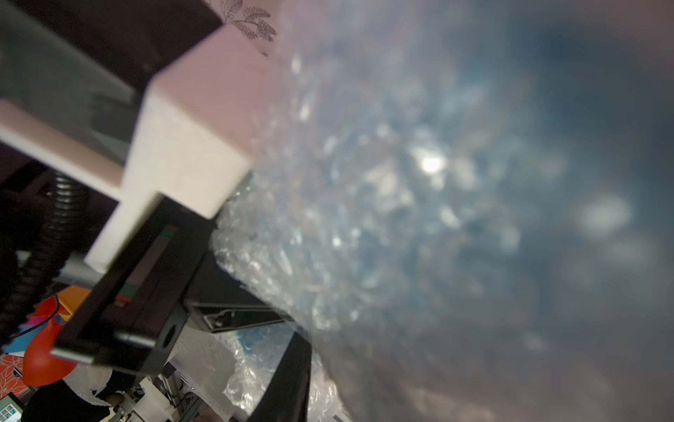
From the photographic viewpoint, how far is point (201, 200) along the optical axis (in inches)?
2.25

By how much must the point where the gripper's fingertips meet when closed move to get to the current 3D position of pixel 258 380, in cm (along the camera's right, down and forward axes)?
(-4.2, 3.8, 3.5)

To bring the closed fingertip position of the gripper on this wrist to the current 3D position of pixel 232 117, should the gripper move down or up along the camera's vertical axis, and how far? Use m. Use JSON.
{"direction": "up", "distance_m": 0.067}

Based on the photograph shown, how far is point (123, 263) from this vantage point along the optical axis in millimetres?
89

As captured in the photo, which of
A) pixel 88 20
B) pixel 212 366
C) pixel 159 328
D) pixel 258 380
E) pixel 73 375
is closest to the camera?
pixel 88 20

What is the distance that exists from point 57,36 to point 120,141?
0.018m

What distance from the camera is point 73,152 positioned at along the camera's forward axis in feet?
0.177

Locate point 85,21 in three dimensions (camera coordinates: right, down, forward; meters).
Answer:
(-0.040, -0.028, 0.038)

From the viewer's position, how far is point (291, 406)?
0.199 ft

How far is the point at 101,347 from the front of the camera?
0.079 m

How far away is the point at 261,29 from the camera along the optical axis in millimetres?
126

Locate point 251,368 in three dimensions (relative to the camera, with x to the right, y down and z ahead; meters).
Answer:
(-0.046, 0.084, 0.133)

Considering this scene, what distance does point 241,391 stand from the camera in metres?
0.129

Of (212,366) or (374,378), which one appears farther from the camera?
(212,366)

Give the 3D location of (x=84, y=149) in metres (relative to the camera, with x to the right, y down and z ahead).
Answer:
(-0.058, -0.012, 0.054)

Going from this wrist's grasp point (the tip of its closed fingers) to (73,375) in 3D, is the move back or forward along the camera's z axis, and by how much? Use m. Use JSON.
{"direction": "forward", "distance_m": 0.496}

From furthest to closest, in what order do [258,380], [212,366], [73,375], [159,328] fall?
[73,375] → [212,366] → [258,380] → [159,328]

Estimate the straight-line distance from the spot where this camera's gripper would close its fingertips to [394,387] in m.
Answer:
0.045

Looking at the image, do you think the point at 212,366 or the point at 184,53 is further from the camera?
the point at 212,366

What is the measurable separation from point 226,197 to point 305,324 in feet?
0.126

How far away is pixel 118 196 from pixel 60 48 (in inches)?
1.25

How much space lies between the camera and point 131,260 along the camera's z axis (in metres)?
0.090

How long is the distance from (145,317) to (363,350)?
0.258ft

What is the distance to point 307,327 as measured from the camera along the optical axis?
0.217 ft

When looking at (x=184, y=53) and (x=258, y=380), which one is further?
(x=258, y=380)

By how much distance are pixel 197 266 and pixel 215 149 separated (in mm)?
67
